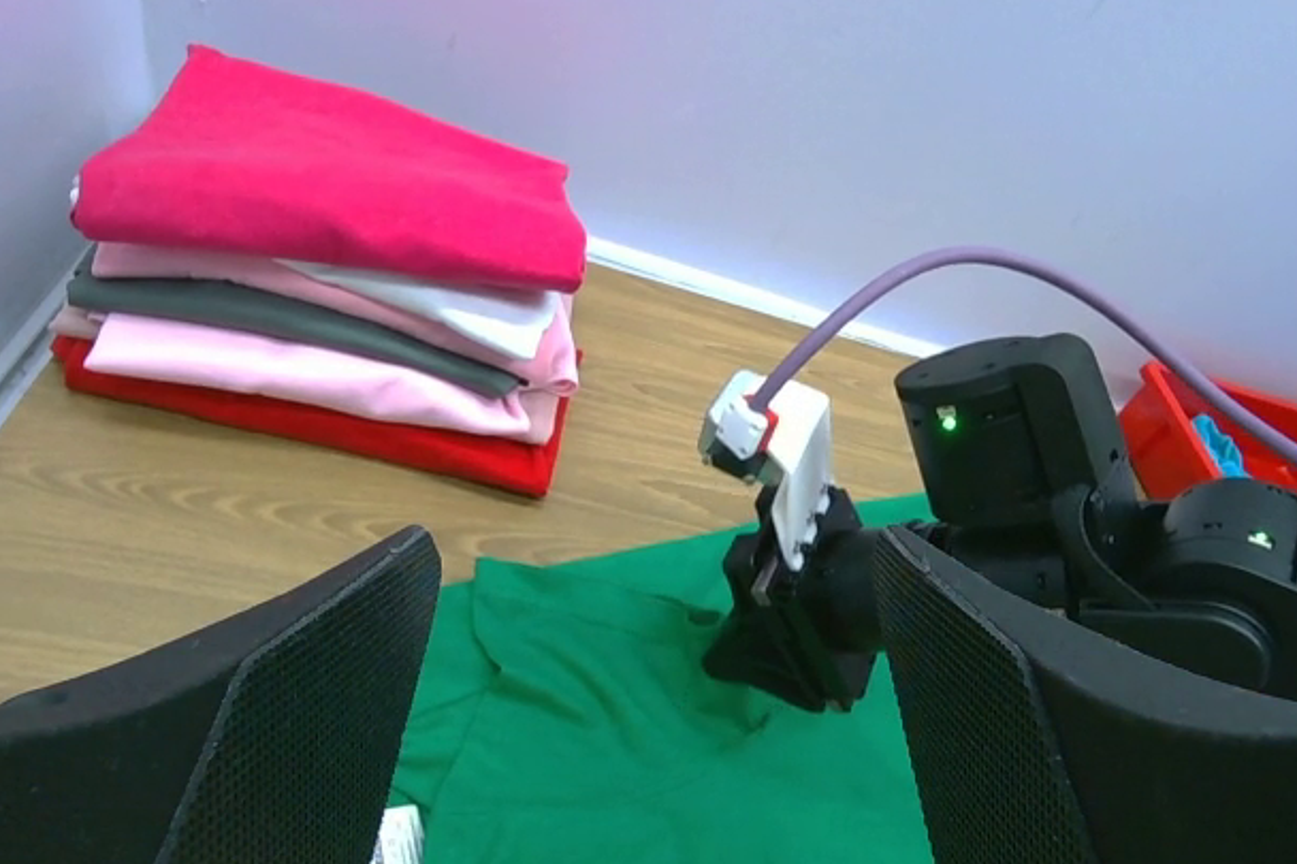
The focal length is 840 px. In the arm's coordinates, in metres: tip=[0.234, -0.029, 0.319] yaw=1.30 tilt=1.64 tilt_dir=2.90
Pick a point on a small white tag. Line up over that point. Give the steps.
Small white tag: pixel (397, 854)
Spot straight below the gripper: below the picture
Error right in the picture ≈ -0.016 m
Error up in the picture ≈ 0.036 m
Picture right, in the arm's axes = (cos(yaw), sin(yaw)) = (cos(1.30), sin(1.30)) = (0.267, 0.964)
Picture up, in the arm's axes = (-sin(yaw), cos(yaw)) = (-0.964, 0.267)
Move = error right × picture right + error up × picture up = -0.016 × (0.267, 0.964) + 0.036 × (-0.964, 0.267) = (-0.039, -0.006) m
Target = tip + move = (0.234, -0.029) + (-0.039, -0.006) = (0.195, -0.035) m
Distance to move = √((-0.039)² + (-0.006)²) = 0.039 m
Lined up to begin with (within 0.02 m)? 0.039 ≥ 0.02, so no
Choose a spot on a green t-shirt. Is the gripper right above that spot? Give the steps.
Green t-shirt: pixel (606, 794)
Spot straight below the gripper: below the picture
Error right in the picture ≈ 0.078 m
Error up in the picture ≈ 0.077 m
Picture right, in the arm's axes = (cos(yaw), sin(yaw)) = (cos(1.30), sin(1.30)) = (0.267, 0.964)
Picture up, in the arm's axes = (-sin(yaw), cos(yaw)) = (-0.964, 0.267)
Move = error right × picture right + error up × picture up = 0.078 × (0.267, 0.964) + 0.077 × (-0.964, 0.267) = (-0.053, 0.096) m
Target = tip + move = (0.234, -0.029) + (-0.053, 0.096) = (0.181, 0.067) m
Distance to move = √((-0.053)² + 0.096²) = 0.110 m
Lined up (within 0.02 m)? 0.110 ≥ 0.02, so no
